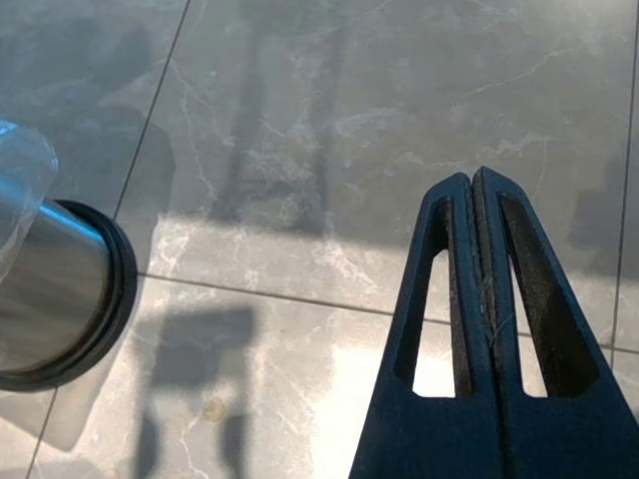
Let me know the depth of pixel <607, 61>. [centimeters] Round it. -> About 74 centimeters.
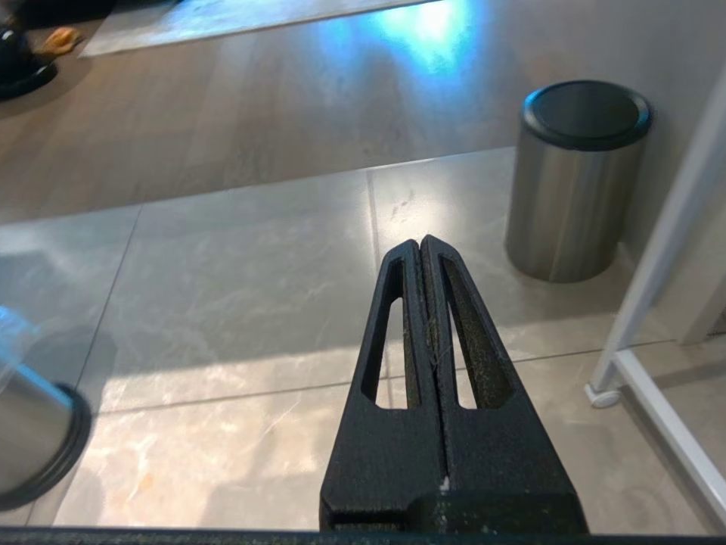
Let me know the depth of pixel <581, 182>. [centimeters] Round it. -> About 76 centimeters.
